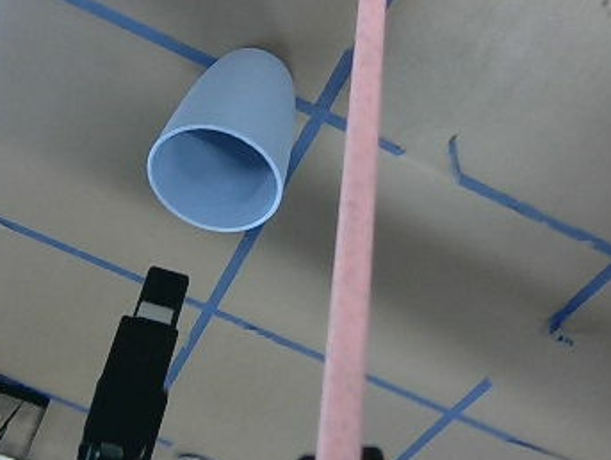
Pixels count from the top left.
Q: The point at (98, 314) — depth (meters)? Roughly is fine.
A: 0.82
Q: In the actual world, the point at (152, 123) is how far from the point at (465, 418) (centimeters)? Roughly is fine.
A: 43
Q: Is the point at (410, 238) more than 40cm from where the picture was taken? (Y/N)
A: Y
